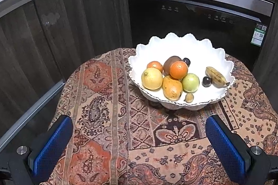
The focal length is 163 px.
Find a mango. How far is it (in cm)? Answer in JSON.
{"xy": [172, 87], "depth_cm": 38.4}
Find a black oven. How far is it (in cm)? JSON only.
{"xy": [199, 23], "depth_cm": 58.3}
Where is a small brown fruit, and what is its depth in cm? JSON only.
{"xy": [189, 97], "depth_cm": 38.0}
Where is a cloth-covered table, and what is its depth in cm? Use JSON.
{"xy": [115, 154], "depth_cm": 30.2}
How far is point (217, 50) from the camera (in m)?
0.451
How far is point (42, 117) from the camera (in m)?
0.510
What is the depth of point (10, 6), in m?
0.307
